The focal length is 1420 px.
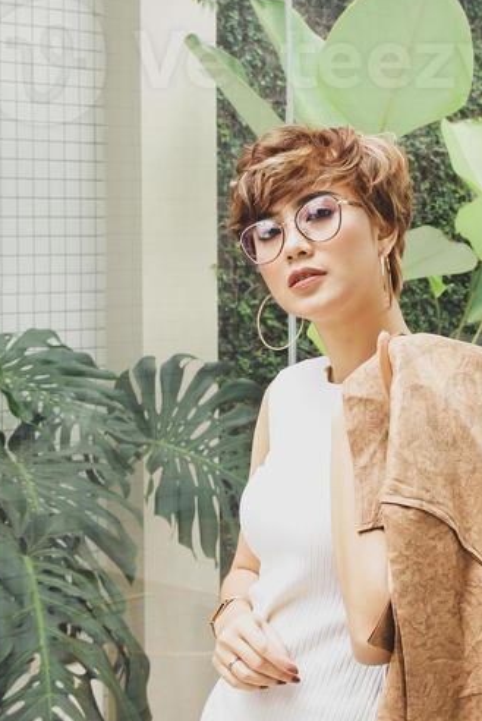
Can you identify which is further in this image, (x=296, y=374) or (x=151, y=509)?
(x=151, y=509)

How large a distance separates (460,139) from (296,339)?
0.53 m

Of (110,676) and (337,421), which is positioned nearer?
(337,421)

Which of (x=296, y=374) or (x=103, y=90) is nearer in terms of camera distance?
(x=296, y=374)

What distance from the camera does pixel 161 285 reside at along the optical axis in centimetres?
198

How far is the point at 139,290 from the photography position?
1.96 meters

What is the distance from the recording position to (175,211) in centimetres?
199

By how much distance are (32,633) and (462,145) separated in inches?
44.7

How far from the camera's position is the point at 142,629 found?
1974 mm

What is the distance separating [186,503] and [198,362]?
20 cm

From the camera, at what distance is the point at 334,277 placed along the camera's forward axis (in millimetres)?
1300

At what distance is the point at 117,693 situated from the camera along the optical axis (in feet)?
6.44

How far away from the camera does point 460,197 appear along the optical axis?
2553 mm

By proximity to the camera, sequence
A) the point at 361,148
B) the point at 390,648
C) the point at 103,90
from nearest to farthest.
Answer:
the point at 390,648, the point at 361,148, the point at 103,90

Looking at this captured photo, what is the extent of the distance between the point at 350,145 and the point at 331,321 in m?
0.17

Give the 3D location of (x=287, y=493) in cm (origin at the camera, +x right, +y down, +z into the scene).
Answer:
(4, 12, 127)

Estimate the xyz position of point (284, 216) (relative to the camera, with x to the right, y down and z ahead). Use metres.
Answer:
(0.04, -0.13, 1.33)

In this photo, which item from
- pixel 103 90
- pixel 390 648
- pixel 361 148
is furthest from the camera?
pixel 103 90

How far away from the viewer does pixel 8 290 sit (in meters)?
1.88

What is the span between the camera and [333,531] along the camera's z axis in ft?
3.85

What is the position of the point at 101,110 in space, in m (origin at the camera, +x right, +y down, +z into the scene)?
(-0.19, -0.33, 1.93)

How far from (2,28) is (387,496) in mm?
1023

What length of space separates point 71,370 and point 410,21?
27.5 inches
